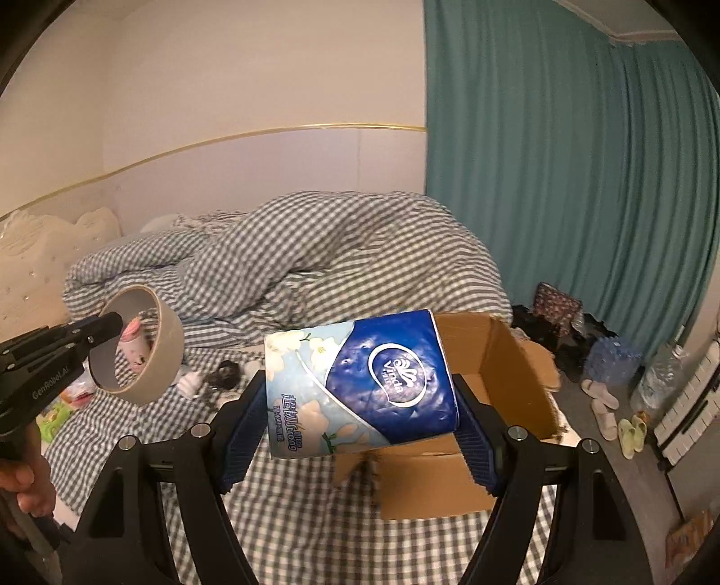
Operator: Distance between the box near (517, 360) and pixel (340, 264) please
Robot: 15.9 inches
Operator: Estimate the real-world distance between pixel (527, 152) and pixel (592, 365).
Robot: 51.8 inches
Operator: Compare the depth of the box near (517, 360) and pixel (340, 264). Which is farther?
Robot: Pixel (340, 264)
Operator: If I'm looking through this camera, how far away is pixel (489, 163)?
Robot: 49.7 inches
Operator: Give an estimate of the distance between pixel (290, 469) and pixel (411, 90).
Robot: 59.5 inches
